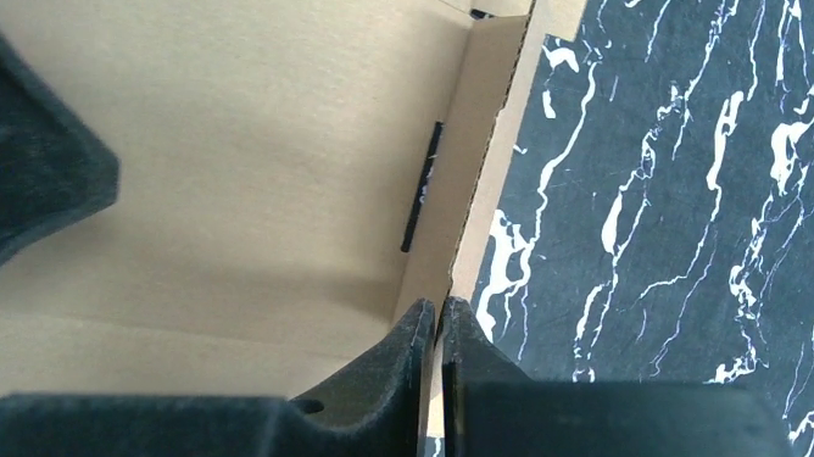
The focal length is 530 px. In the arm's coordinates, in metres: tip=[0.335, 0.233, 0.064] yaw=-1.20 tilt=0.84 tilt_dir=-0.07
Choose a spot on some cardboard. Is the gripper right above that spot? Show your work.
Cardboard: at (252, 66)
Spot straight below the gripper: (381, 280)
Gap right in the image ~ -0.042 m
Gap up in the image ~ 0.072 m
Image right, in the arm's axes = (cos(yaw), sin(yaw)) = (cos(-1.20), sin(-1.20)) = (0.362, -0.932)
Image up, in the arm's axes = (-sin(yaw), cos(yaw)) = (0.932, 0.362)
Move = gap right * image right + gap up * image up = -0.042 * (0.362, -0.932) + 0.072 * (0.932, 0.362) = (0.052, 0.065) m
Target = tip + move = (0.335, 0.233) + (0.052, 0.065) = (0.387, 0.298) m
Distance to move = sqrt(0.052**2 + 0.065**2) = 0.083 m
Lined up (within 0.02 m)? 0.083 >= 0.02, so no
